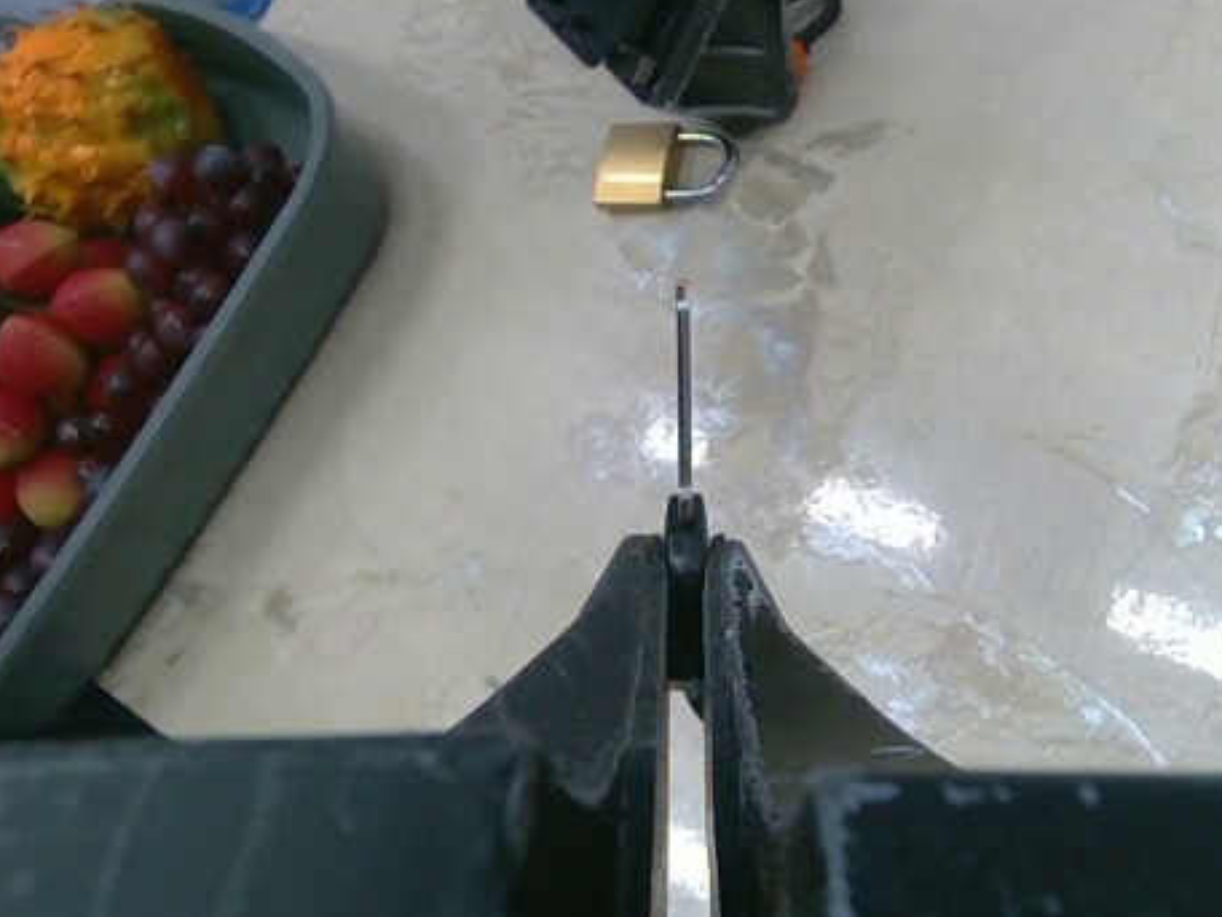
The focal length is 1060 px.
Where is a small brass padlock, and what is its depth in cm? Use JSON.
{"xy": [644, 151], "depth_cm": 42.5}
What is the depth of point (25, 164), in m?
0.491
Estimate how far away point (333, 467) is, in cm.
45.8
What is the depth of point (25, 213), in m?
0.518
